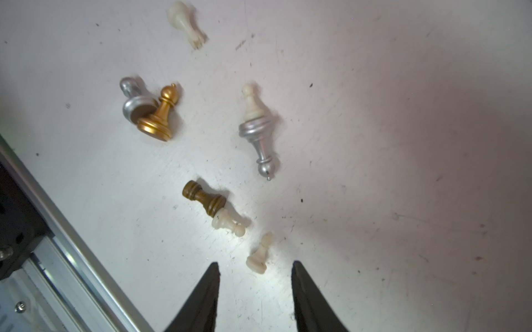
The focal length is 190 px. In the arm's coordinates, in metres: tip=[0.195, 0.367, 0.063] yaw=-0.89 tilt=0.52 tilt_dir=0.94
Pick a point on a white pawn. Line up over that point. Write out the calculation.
White pawn: at (258, 255)
Where the gripper would land: (267, 238)
Gap right in the image ≈ -0.006 m
Gap up in the image ≈ -0.013 m
Image right, in the arm's axes = (cos(yaw), sin(yaw)) = (cos(-0.89), sin(-0.89)) = (0.629, -0.777)
Image up, in the arm's axes = (-sin(yaw), cos(yaw)) = (0.777, 0.629)
Move = gap right × image right + gap up × image up = -0.006 × (0.629, -0.777) + (-0.013) × (0.777, 0.629) = (-0.014, -0.004) m
Goal = tip + move = (0.195, 0.367) + (-0.014, -0.004) = (0.181, 0.363) m
Length of the move = √((-0.014)² + (-0.004)²) = 0.015 m
Lined up before the move (within 0.02 m)? 0.015 < 0.02, so yes
